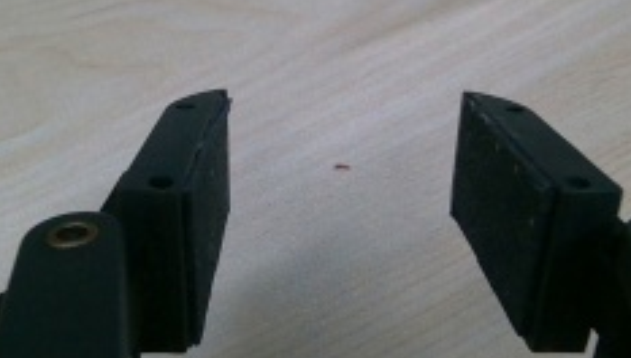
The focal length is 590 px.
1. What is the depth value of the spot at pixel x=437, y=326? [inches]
I'd estimate 5.0 in.
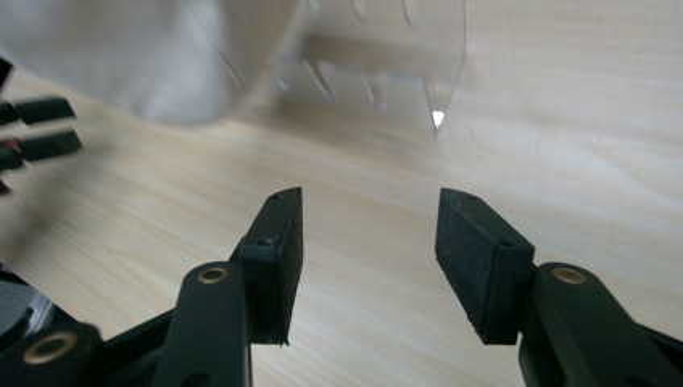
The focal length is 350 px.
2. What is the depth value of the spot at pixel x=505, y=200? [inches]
I'd estimate 8.7 in.
